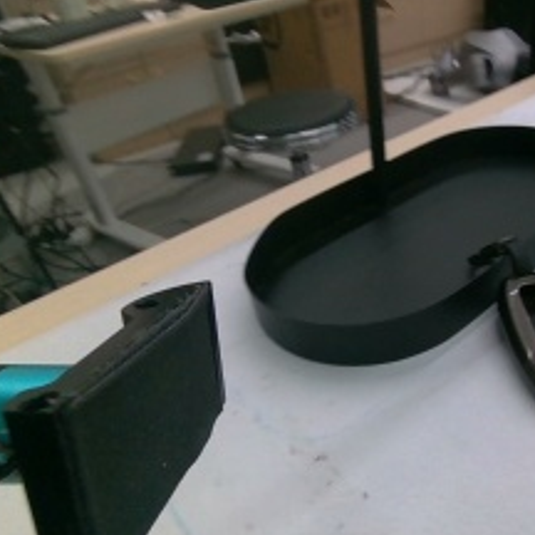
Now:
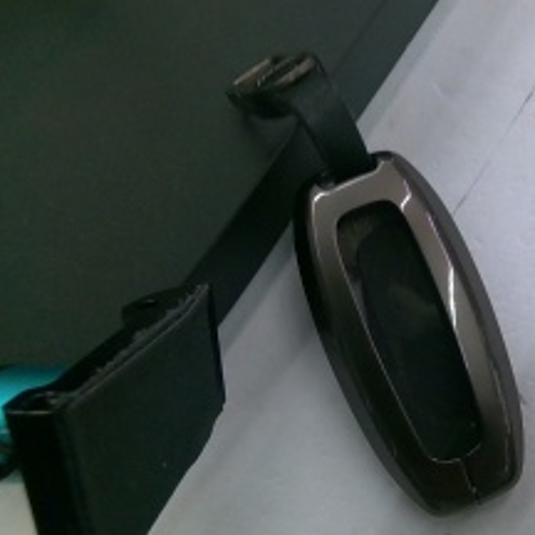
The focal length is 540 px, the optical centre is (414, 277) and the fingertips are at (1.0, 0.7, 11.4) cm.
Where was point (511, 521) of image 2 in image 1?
out of view
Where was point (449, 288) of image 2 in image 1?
out of view
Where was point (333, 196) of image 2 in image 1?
[518, 281]
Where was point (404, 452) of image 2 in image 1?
out of view
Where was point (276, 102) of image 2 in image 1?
[499, 247]
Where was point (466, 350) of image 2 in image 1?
out of view
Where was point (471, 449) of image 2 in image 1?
out of view
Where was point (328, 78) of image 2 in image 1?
[522, 243]
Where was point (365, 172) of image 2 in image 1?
[533, 275]
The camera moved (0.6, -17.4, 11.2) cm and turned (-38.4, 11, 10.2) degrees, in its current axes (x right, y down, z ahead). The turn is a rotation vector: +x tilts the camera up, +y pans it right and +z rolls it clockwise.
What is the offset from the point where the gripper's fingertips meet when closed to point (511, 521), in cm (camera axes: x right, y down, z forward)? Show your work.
Same point in image 1: out of view, so can't triangulate
Depth by eye ≈ 13.4 cm
Right of the camera = (x - centre x) * depth / focal length = (511 - 414) * 13.4 / 540 = 2.4 cm
Down from the camera = (y - centre y) * depth / focal length = (521 - 277) * 13.4 / 540 = 6.1 cm
Offset = (right, down, depth) - fingertips = (2.4, 6.1, 13.4) - (1.0, 0.7, 11.4) = (1.4, 5.4, 2.0) cm
Would closing now pinch that exact spot? no
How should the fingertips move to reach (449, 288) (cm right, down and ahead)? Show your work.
Same point in image 1: out of view, so can't triangulate
Depth by eye ≈ 12.7 cm
Right of the camera = (x - centre x) * depth / focal length = (449 - 414) * 12.7 / 540 = 0.8 cm
Down from the camera = (y - centre y) * depth / focal length = (288 - 277) * 12.7 / 540 = 0.3 cm
Offset = (right, down, depth) - fingertips = (0.8, 0.3, 12.7) - (1.0, 0.7, 11.4) = (-0.2, -0.4, 1.3) cm
Would closing now pinch that exact spot? maybe
